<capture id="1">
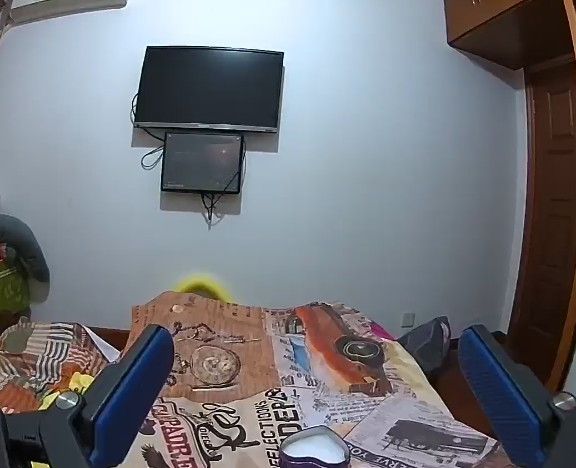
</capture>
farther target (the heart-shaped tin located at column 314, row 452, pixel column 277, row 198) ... Pixel column 277, row 198.
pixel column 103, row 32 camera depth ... 1.46 meters.
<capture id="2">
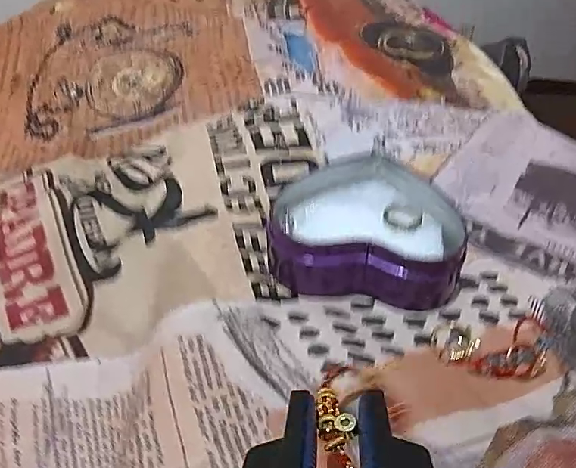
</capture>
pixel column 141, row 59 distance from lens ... 0.58 meters.
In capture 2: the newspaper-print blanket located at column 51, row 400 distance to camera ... 0.19 meters.
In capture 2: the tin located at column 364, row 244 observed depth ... 0.21 meters.
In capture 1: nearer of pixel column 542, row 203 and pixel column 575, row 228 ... Pixel column 575, row 228.
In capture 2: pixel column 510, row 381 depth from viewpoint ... 0.19 meters.
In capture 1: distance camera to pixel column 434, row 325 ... 1.76 meters.
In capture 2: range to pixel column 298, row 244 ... 0.22 meters.
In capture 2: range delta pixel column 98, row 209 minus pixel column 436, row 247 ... 0.08 meters.
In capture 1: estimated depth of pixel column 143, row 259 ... 1.65 meters.
